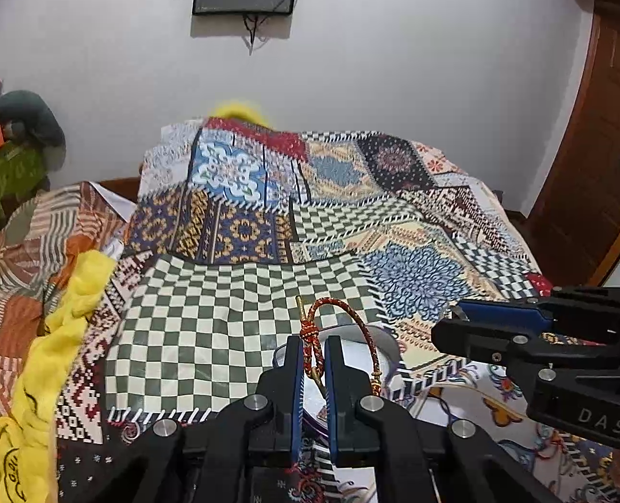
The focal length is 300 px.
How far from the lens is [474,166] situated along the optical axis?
156.6 cm

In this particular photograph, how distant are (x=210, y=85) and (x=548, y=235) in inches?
84.78

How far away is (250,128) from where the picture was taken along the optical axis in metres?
0.619

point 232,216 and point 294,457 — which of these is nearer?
point 294,457

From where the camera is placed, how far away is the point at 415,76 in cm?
117.8

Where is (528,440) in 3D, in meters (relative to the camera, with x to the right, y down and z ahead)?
(0.170, 0.143, 0.145)

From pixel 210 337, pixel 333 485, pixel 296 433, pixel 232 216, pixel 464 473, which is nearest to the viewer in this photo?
pixel 464 473

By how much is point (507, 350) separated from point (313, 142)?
0.695 m

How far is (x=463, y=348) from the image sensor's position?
0.124 meters

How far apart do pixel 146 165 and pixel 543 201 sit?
2.252m

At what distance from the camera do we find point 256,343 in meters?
0.252

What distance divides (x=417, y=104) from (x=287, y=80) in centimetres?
64.5

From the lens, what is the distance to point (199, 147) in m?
0.457

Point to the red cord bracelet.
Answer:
[344, 327]

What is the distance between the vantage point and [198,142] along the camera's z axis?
46.8 centimetres

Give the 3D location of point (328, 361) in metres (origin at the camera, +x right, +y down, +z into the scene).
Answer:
(0.007, 0.039, 0.101)

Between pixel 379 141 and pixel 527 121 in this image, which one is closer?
pixel 379 141

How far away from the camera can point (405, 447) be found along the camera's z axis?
0.186 ft
